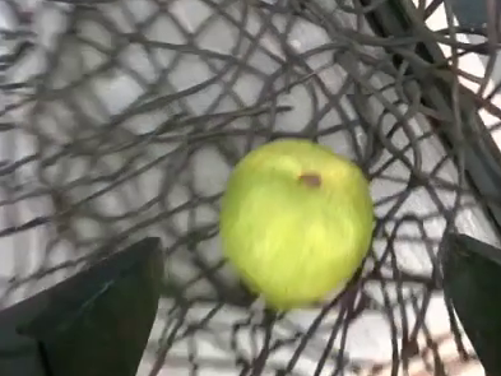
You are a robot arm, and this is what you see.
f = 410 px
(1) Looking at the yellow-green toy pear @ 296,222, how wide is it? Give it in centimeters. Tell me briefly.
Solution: The physical width of the yellow-green toy pear @ 296,222 comes out to 7.6 cm.
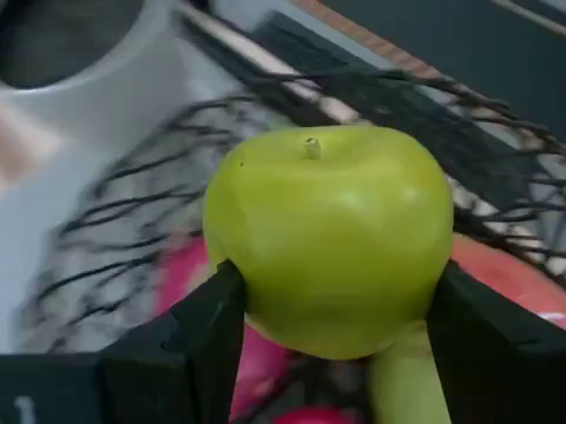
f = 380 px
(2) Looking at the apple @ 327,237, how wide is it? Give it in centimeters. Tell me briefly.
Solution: The physical width of the apple @ 327,237 comes out to 6.2 cm.
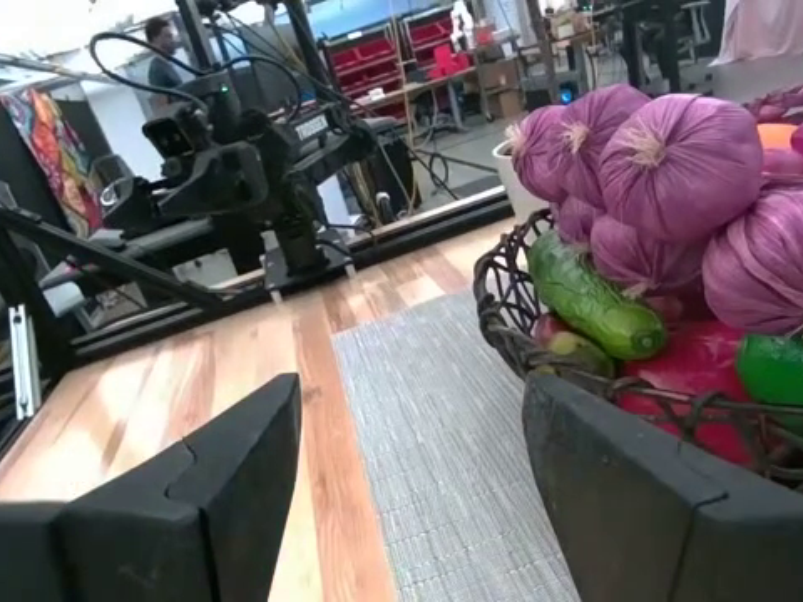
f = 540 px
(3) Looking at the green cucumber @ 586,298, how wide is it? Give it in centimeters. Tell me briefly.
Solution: The physical width of the green cucumber @ 586,298 comes out to 2.8 cm.
